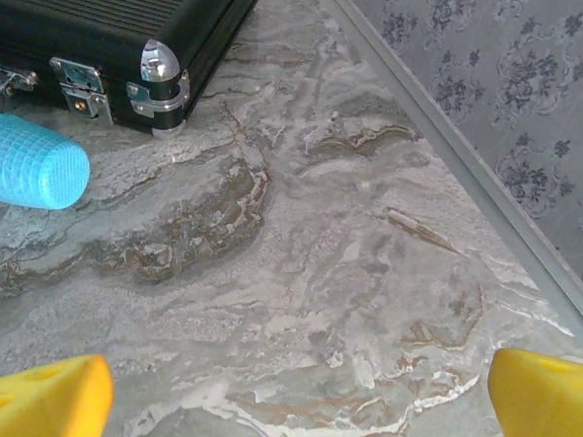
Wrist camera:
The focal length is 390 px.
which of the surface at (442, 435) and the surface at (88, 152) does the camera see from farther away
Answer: surface at (88, 152)
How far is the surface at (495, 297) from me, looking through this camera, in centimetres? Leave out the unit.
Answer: 22.5
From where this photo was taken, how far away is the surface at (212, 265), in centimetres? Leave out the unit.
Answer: 21.0
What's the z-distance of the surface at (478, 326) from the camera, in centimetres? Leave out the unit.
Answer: 21.3
